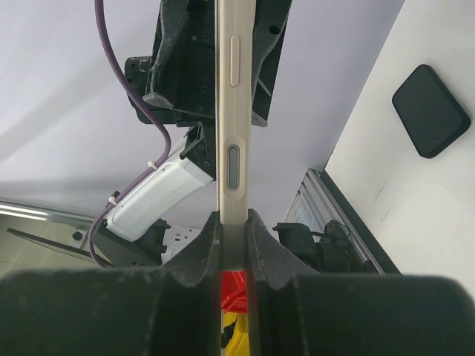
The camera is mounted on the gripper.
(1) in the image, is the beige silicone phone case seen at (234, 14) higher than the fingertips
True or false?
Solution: true
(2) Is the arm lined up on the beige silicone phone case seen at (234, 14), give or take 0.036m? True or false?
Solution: false
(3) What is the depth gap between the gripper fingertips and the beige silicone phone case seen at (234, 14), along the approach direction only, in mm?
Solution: 24
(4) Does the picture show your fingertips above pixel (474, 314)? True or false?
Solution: true
